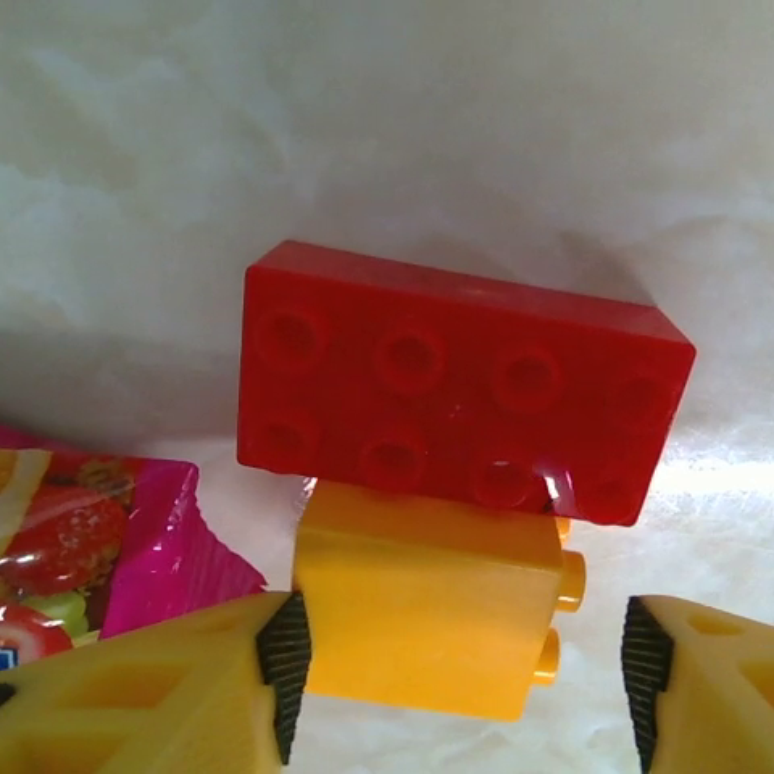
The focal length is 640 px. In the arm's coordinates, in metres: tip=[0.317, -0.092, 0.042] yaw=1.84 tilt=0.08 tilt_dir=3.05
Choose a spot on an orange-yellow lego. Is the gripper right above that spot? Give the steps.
Orange-yellow lego: at (432, 595)
Spot straight below the gripper: (465, 623)
Error right in the picture ≈ -0.004 m
Error up in the picture ≈ 0.006 m
Picture right, in the arm's axes = (cos(yaw), sin(yaw)) = (cos(1.84), sin(1.84)) = (-0.266, 0.964)
Picture up, in the arm's axes = (-sin(yaw), cos(yaw)) = (-0.964, -0.266)
Move = error right · picture right + error up · picture up = -0.004 · (-0.266, 0.964) + 0.006 · (-0.964, -0.266) = (-0.005, -0.005) m
Goal = tip + move = (0.317, -0.092) + (-0.005, -0.005) = (0.312, -0.097) m
Length of the move = √((-0.005)² + (-0.005)²) = 0.007 m
Lined up (within 0.02 m)? 0.007 < 0.02, so yes
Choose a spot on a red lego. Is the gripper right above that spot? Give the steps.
Red lego: at (400, 378)
Spot straight below the gripper: (465, 623)
Error right in the picture ≈ -0.009 m
Error up in the picture ≈ 0.036 m
Picture right, in the arm's axes = (cos(yaw), sin(yaw)) = (cos(1.84), sin(1.84)) = (-0.266, 0.964)
Picture up, in the arm's axes = (-sin(yaw), cos(yaw)) = (-0.964, -0.266)
Move = error right · picture right + error up · picture up = -0.009 · (-0.266, 0.964) + 0.036 · (-0.964, -0.266) = (-0.032, -0.018) m
Goal = tip + move = (0.317, -0.092) + (-0.032, -0.018) = (0.285, -0.110) m
Length of the move = √((-0.032)² + (-0.018)²) = 0.037 m
Lined up (within 0.02 m)? 0.037 ≥ 0.02, so no
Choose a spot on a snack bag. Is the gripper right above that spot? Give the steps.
Snack bag: at (81, 547)
Spot straight below the gripper: (465, 623)
Error right in the picture ≈ -0.058 m
Error up in the picture ≈ 0.010 m
Picture right, in the arm's axes = (cos(yaw), sin(yaw)) = (cos(1.84), sin(1.84)) = (-0.266, 0.964)
Picture up, in the arm's axes = (-sin(yaw), cos(yaw)) = (-0.964, -0.266)
Move = error right · picture right + error up · picture up = -0.058 · (-0.266, 0.964) + 0.010 · (-0.964, -0.266) = (0.006, -0.059) m
Goal = tip + move = (0.317, -0.092) + (0.006, -0.059) = (0.323, -0.151) m
Length of the move = √(0.006² + (-0.059)²) = 0.059 m
Lined up (within 0.02 m)? 0.059 ≥ 0.02, so no
